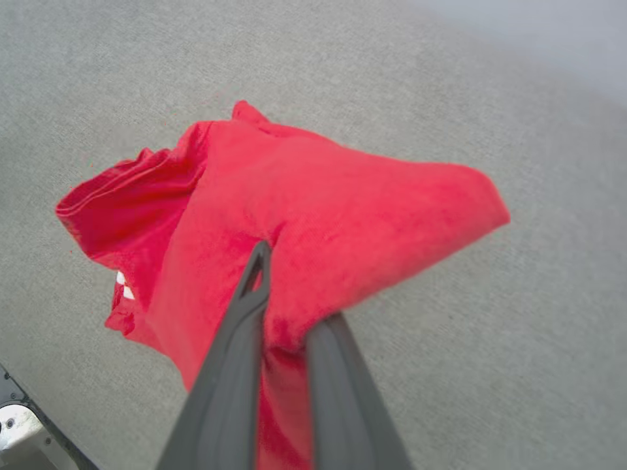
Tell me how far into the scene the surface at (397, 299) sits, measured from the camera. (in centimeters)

Estimated at 24 cm.

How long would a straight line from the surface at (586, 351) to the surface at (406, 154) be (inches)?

approx 8 in

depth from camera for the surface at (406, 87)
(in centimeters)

It's 30 cm away.

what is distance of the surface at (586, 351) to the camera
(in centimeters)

I'd estimate 24 cm.

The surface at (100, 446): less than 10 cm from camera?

no

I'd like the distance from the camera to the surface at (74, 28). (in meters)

Depth: 0.31 m.

